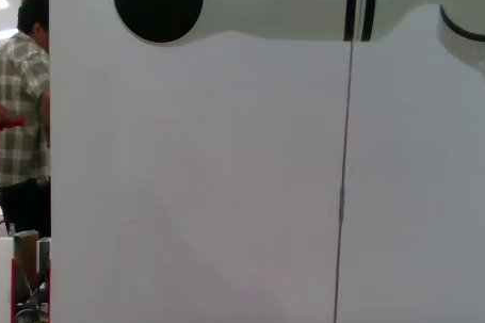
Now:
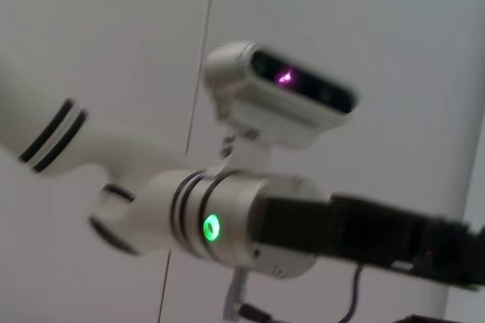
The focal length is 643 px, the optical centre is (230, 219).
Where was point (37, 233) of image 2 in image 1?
[220, 234]
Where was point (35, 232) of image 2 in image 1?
[218, 233]
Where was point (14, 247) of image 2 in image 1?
[201, 249]
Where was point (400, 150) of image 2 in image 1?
out of view
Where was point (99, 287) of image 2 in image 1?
[281, 279]
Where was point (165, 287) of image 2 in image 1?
[344, 274]
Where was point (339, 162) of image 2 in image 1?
out of view
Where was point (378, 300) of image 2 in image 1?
out of view
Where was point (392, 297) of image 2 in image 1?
out of view
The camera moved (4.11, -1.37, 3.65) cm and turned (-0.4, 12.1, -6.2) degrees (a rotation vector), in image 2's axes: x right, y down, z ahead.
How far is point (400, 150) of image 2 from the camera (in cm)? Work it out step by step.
Match in image 1: out of view, so can't triangulate
Estimated depth: about 79.5 cm
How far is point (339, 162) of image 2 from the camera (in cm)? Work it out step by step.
Match in image 1: out of view, so can't triangulate
Estimated depth: about 78.9 cm
